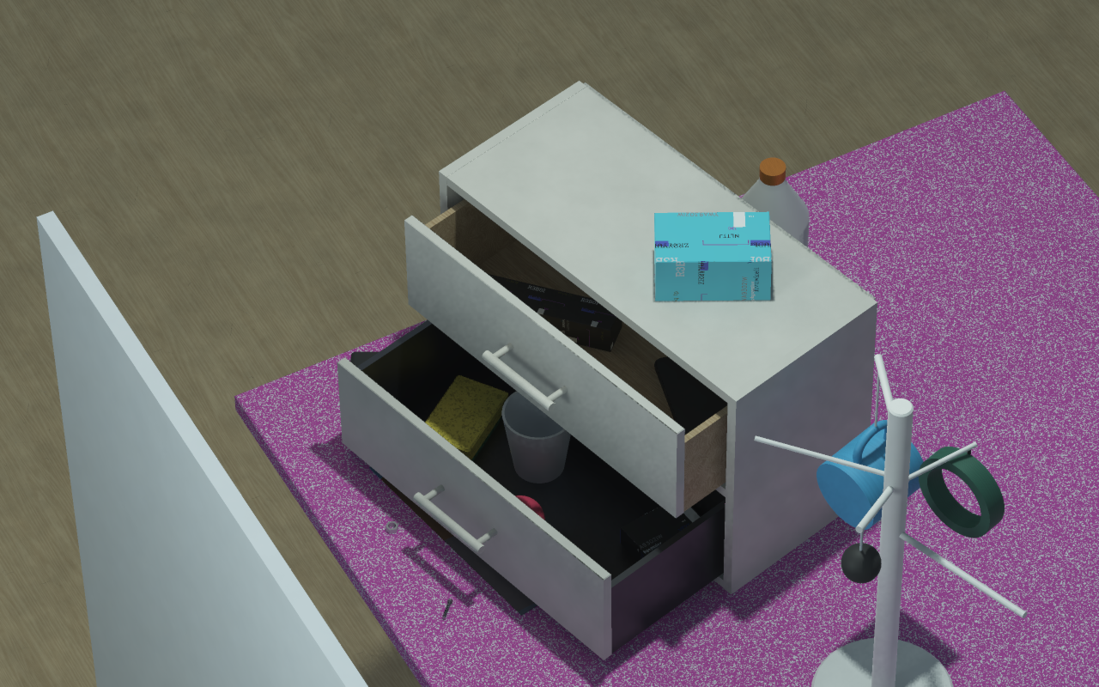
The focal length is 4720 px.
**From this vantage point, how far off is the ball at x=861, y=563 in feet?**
Around 16.2 ft.

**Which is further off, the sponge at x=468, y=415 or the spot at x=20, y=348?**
The spot at x=20, y=348 is farther.

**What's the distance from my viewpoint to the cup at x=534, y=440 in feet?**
Somewhere near 17.7 ft.

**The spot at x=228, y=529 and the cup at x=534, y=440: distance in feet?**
My estimate is 1.8 ft.

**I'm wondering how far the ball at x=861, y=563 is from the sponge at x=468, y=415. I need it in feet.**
That's roughly 2.3 ft.

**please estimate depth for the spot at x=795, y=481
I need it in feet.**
17.5 ft or so.

